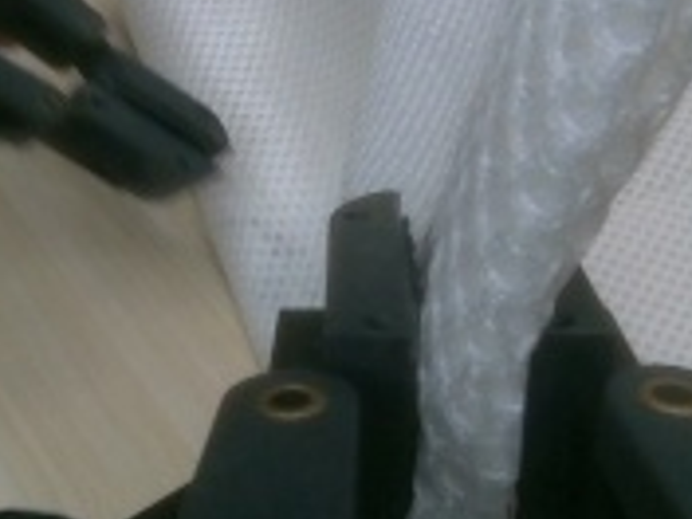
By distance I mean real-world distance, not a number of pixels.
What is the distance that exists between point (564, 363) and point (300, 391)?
0.081ft

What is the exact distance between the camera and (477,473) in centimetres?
8.2

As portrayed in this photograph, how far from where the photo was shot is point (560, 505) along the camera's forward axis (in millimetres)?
82

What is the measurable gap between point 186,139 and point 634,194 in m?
0.127

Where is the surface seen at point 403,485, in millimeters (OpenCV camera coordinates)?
(6, 22, 84)

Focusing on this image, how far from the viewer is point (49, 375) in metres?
0.250

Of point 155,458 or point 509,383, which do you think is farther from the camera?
point 155,458

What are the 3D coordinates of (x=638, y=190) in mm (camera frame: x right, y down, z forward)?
(83, -20, 241)

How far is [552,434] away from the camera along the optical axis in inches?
3.17

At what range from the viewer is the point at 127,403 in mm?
243

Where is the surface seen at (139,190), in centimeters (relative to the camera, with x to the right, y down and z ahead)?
(-5.4, -1.8, 22.6)

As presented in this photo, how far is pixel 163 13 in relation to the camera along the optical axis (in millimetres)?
268

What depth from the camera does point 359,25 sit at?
9.69 inches

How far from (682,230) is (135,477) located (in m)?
0.163

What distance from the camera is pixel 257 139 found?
252 mm

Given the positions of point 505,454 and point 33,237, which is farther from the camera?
point 33,237

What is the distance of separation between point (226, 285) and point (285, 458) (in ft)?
0.625

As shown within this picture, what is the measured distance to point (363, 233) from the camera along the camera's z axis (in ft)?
0.324

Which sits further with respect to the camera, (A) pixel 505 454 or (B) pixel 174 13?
(B) pixel 174 13

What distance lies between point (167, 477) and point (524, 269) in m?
0.175

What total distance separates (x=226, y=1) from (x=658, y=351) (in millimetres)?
163
